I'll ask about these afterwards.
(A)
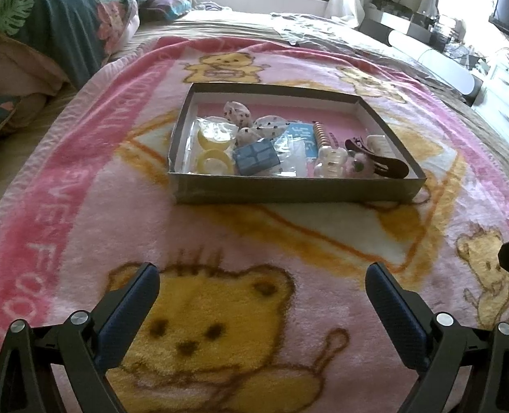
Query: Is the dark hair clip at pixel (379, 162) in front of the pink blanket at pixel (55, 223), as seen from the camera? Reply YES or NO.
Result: NO.
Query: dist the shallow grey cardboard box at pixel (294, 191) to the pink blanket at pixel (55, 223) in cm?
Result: About 26.1 cm.
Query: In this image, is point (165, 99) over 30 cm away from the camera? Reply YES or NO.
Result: YES.
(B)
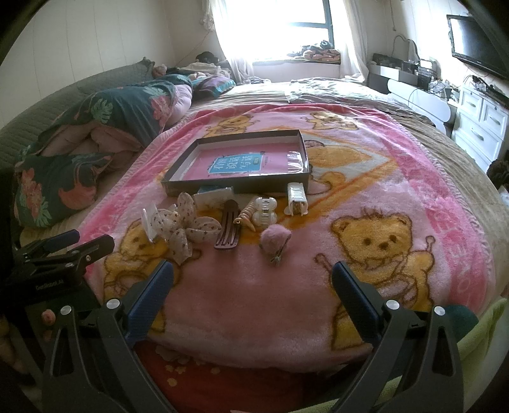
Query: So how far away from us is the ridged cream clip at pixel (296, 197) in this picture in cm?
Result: About 28.7 cm.
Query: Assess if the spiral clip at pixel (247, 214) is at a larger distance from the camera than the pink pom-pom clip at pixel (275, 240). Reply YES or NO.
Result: YES.
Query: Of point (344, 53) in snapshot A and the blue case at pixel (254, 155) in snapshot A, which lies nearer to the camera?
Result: The blue case at pixel (254, 155) in snapshot A.
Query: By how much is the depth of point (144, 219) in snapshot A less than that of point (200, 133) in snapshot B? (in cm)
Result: 44.8 cm.
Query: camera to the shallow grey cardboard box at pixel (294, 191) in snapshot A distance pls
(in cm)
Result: About 24.9 cm.
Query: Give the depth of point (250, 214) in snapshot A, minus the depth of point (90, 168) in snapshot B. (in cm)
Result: -20.8 cm.
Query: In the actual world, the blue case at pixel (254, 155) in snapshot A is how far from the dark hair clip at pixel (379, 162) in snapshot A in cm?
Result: About 14.6 cm.
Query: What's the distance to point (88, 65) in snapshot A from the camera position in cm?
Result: About 36.4 cm.
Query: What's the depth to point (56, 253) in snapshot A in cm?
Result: About 19.1 cm.
